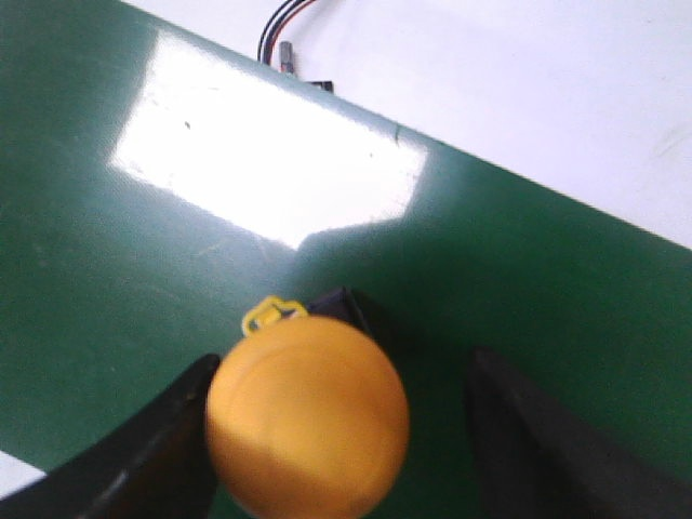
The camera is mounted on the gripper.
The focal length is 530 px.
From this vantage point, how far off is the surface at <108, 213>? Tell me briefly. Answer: The distance from the camera to the surface at <108, 213> is 6.8 inches.
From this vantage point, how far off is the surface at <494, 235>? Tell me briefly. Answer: The distance from the camera to the surface at <494, 235> is 6.7 inches.
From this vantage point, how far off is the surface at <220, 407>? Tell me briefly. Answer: The distance from the camera to the surface at <220, 407> is 3.6 inches.
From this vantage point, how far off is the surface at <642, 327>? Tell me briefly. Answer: The distance from the camera to the surface at <642, 327> is 6.6 inches.
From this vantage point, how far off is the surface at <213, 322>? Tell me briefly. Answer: The distance from the camera to the surface at <213, 322> is 6.8 inches.
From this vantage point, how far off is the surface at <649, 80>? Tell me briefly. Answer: The distance from the camera to the surface at <649, 80> is 9.5 inches.
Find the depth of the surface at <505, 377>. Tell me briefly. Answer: Looking through the camera, the surface at <505, 377> is about 3.9 inches away.
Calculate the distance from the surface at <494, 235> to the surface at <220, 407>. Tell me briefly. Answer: The Euclidean distance from the surface at <494, 235> to the surface at <220, 407> measures 4.3 inches.
